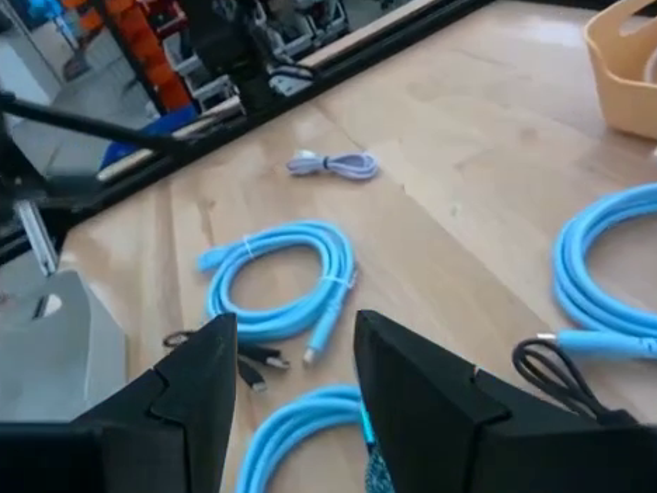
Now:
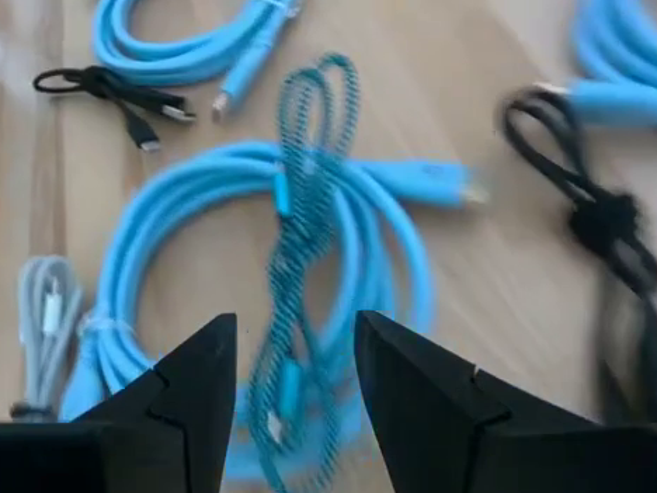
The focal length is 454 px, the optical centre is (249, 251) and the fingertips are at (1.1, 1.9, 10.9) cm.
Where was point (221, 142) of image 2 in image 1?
[311, 383]
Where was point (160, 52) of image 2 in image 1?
[258, 318]
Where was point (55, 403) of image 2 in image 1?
out of view
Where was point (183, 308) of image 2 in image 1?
out of view
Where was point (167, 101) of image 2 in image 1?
[269, 354]
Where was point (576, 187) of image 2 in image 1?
[578, 403]
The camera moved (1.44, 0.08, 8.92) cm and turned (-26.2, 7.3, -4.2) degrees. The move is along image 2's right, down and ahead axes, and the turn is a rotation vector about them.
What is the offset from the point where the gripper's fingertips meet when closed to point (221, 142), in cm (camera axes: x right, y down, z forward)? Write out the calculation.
Match in image 1: (311, 383)
Lens distortion: small
With the camera's turn undone = (311, 383) rotated by (26.2, -7.3, 4.2) degrees = (249, 173)
Disparity in y = 173 - 142 = 31 px
Pixels from centre = 173 - 251 = -78 px
Depth = (focal length · move down - pixels from centre · move ahead) / disparity = (454 · 0.08 - (-78) · 8.92) / 31 = (36.32 - (-695.76)) / 31 = 732.08 / 31 = 23.6 cm
Right of the camera = (x - centre x) · depth / focal length = (221 - 249) · 23.6 / 454 = -1.5 cm
Down from the camera = (y - centre y) · depth / focal length = (142 - 251) · 23.6 / 454 = -5.7 cm
From the fingertips = (right, down, depth) - fingertips = (-1.5, -5.7, 23.6) - (1.1, 1.9, 10.9) = (-2.6, -7.6, 12.7) cm
Would the fingertips close on that exact spot? no
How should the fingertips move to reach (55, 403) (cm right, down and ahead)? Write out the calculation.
Match in image 1: out of view, so can't triangulate
Depth by eye ≈ 18.4 cm
Right of the camera = (x - centre x) · depth / focal length = (55 - 249) · 18.4 / 454 = -7.9 cm
Down from the camera = (y - centre y) · depth / focal length = (403 - 251) · 18.4 / 454 = 6.2 cm
From the fingertips = (right, down, depth) - fingertips = (-7.9, 6.2, 18.4) - (1.1, 1.9, 10.9) = (-9.0, 4.3, 7.5) cm
Would the fingertips close on that exact spot? no
